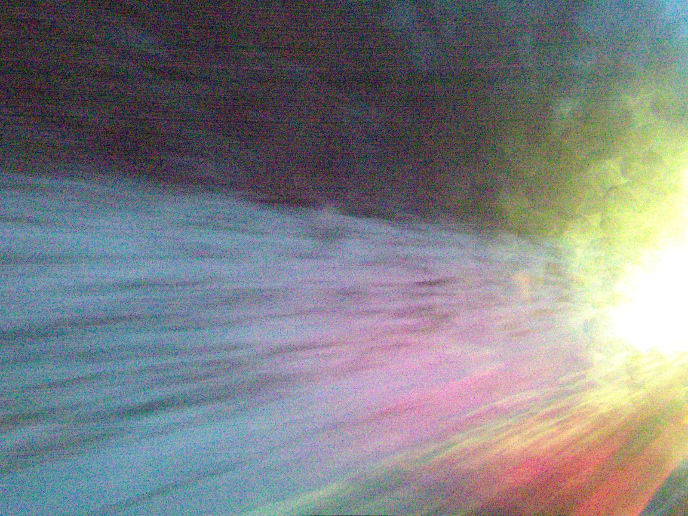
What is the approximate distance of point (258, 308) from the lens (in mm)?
4494

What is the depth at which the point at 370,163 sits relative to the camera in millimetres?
10011

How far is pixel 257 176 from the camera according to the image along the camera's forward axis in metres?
6.93

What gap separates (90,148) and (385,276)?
417 centimetres

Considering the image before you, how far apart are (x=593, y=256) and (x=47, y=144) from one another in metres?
12.6

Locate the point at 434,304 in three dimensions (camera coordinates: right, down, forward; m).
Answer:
(1.31, 0.64, 6.14)

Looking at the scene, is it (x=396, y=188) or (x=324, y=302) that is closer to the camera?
(x=324, y=302)

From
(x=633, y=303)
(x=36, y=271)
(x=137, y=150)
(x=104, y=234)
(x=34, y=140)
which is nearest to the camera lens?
(x=36, y=271)

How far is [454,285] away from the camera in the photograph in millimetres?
6890

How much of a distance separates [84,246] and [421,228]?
590cm

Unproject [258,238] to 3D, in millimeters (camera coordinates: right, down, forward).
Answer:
(-1088, -236, 5424)

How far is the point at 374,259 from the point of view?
6420mm

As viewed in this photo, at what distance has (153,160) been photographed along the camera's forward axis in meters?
5.81

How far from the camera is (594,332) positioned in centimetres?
765

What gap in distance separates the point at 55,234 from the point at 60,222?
0.24 metres

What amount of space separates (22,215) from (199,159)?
273 centimetres

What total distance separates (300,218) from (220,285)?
2305mm

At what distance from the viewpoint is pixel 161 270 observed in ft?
13.9

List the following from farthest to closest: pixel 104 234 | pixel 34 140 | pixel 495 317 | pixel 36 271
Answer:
1. pixel 495 317
2. pixel 34 140
3. pixel 104 234
4. pixel 36 271

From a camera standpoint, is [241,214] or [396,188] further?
[396,188]

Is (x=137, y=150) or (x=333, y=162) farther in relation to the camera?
(x=333, y=162)

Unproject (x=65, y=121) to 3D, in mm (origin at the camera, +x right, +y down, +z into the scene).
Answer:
(-3240, -1525, 4987)

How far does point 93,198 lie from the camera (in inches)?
188
